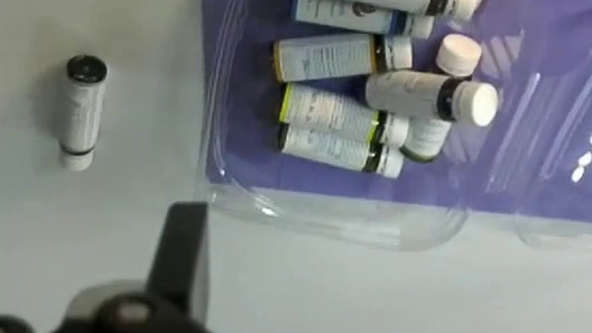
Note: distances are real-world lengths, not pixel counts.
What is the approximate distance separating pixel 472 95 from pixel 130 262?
30.6cm

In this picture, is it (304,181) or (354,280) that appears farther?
(354,280)

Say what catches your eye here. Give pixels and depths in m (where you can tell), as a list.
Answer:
- bottles [329, 145]: 0.490 m
- clear bowl [364, 227]

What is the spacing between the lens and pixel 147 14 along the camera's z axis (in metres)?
0.47

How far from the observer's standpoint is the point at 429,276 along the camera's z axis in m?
0.59

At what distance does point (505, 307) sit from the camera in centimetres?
60.7

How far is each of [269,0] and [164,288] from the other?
34.8cm

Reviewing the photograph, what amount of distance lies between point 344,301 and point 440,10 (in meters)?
0.28

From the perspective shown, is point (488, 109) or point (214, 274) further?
point (214, 274)

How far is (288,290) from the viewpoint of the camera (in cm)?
61.6

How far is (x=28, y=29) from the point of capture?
48.4 centimetres

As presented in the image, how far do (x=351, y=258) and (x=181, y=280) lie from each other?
46.5 cm

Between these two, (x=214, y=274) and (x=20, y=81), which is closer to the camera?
(x=20, y=81)

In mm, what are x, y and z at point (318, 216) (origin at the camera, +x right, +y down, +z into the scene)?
(15, 34, 562)

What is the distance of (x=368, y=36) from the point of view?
447mm

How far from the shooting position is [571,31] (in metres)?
0.45

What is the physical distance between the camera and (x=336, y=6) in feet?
1.40

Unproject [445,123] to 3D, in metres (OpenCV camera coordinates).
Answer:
(0.086, -0.025, 0.474)
